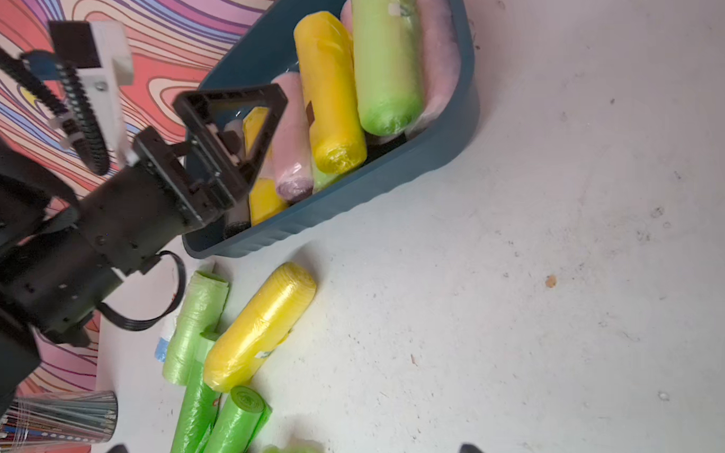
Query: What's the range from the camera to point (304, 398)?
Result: around 345 millimetres
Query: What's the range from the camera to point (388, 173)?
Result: around 297 millimetres
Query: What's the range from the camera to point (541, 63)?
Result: around 313 millimetres
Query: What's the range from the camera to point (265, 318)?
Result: around 347 millimetres
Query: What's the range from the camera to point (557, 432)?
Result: around 241 millimetres
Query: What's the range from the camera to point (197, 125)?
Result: around 206 millimetres
